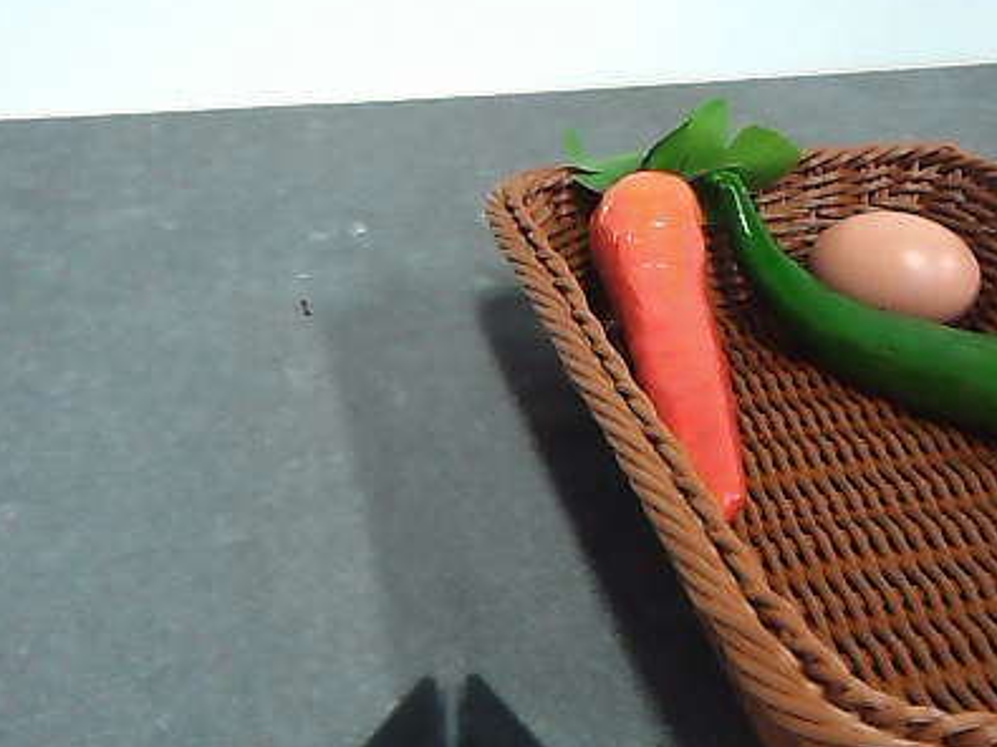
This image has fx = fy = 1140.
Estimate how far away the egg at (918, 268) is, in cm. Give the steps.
True size: about 5.8 cm
Edge pixels: (819, 235), (979, 289)
Apparent size = sqrt((979 - 819)^2 + (289 - 235)^2) = 169 px
Depth = focal length * true size / apparent size = 1140 * 5.8 / 169 = 39.1 cm
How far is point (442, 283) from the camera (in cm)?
49.6
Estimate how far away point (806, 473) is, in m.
0.351
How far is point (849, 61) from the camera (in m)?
0.765
